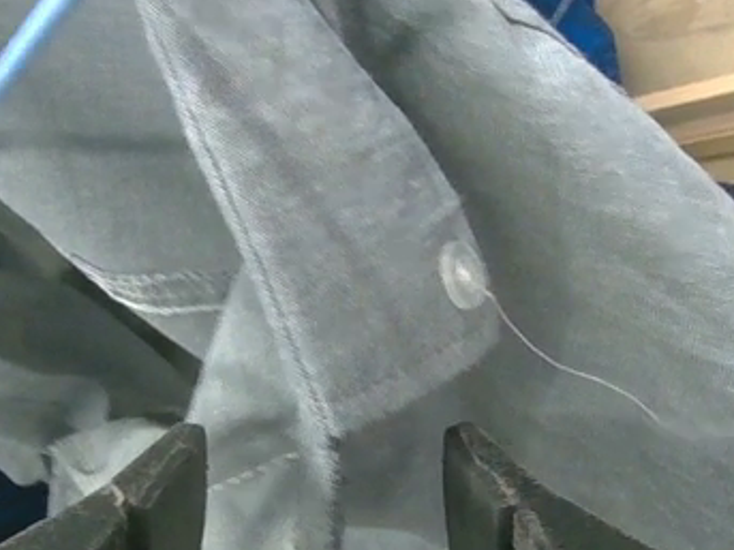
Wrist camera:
> closest to cam between pixel (155,206) and pixel (283,39)?
Pixel (283,39) is closer to the camera.
> How far is pixel (681,339) from me, looking through this camera? I need it in m.
Its depth is about 0.170 meters.
> Find the difference in distance from the camera, pixel (640,349) versus pixel (396,255). I need it in m.
Estimated 0.044 meters.
> Given 0.1 meters, is pixel (345,123) nearer the camera than that? True or false?
False.
> Report the depth value at pixel (93,131). I need it in m.
I'd say 0.165 meters.
